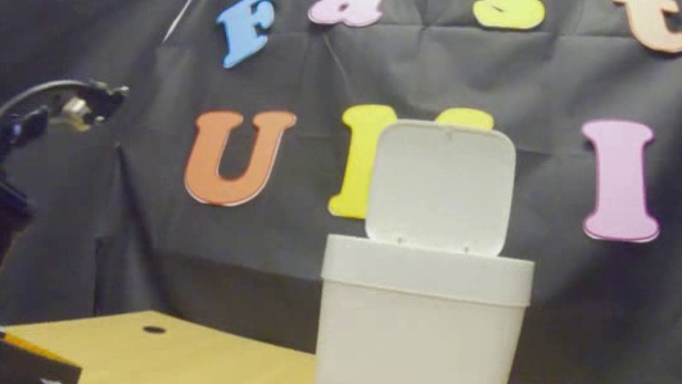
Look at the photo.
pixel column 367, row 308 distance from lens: 350 millimetres.
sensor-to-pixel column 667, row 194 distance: 661 millimetres.
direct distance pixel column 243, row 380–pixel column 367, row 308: 412 millimetres.
